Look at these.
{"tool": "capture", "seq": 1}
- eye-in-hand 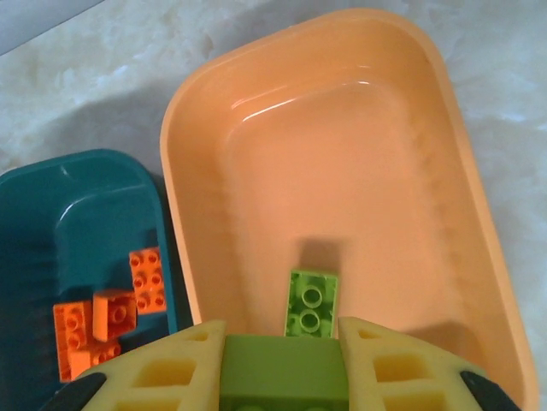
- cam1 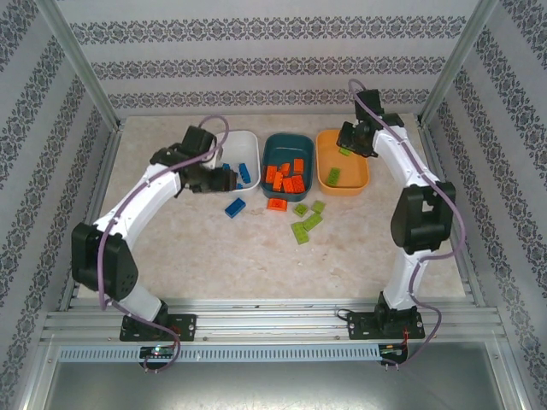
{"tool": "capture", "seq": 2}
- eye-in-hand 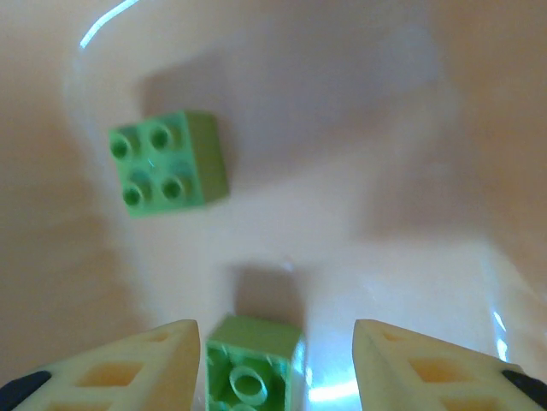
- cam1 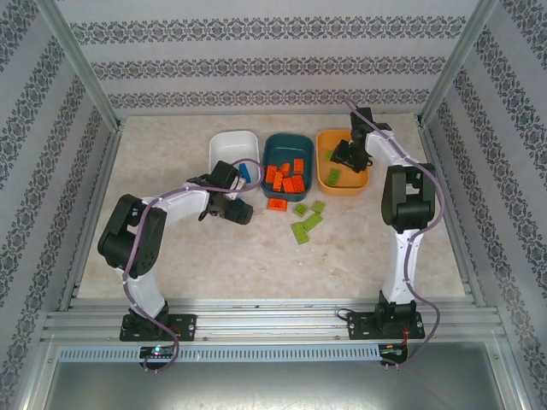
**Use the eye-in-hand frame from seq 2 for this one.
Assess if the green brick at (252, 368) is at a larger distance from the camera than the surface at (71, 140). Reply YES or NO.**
NO.

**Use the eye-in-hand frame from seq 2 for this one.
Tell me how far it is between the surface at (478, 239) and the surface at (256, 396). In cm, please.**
~9 cm.

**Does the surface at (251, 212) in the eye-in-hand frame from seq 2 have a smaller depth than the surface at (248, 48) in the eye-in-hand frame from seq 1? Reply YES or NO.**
YES.

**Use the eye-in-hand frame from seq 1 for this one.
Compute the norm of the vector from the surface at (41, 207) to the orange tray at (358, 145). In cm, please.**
~27 cm.

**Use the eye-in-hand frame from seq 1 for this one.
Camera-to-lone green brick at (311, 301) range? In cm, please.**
~22 cm.

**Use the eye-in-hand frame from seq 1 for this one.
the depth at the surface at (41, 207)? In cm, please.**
~28 cm.

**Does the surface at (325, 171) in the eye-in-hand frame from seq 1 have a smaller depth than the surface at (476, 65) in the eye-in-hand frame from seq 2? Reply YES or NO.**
NO.

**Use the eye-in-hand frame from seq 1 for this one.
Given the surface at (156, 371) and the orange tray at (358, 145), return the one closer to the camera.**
The surface at (156, 371).

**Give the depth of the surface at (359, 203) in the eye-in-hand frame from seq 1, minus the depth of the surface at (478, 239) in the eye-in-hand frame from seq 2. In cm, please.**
13 cm.

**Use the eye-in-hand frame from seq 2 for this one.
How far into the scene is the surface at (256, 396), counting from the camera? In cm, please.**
~11 cm.

